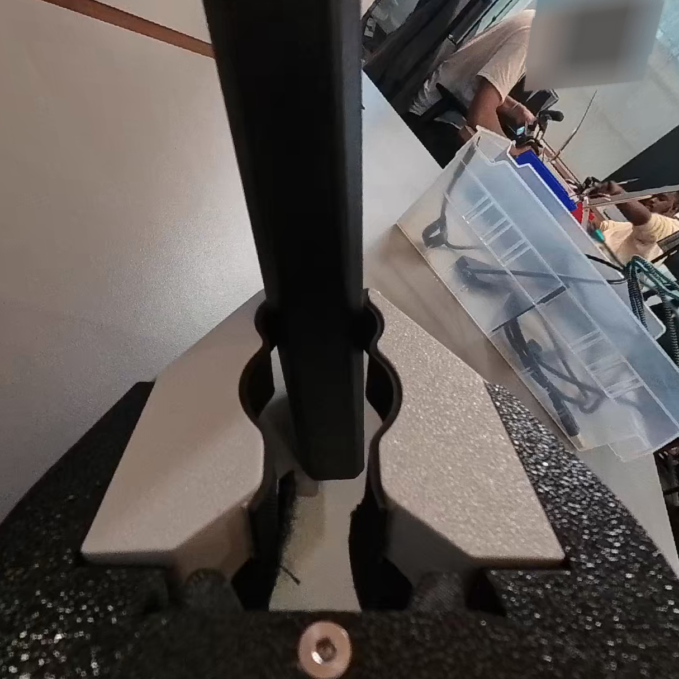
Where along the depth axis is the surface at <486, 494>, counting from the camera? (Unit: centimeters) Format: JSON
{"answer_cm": 7.3}

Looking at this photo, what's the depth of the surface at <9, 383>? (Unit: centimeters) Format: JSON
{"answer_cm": 12.2}

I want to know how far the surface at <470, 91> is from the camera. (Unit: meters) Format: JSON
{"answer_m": 1.883}

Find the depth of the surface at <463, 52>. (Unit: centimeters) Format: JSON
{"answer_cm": 182.5}

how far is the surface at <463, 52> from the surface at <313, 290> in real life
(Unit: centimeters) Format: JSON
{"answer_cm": 212.0}

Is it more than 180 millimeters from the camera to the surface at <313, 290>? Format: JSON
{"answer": false}

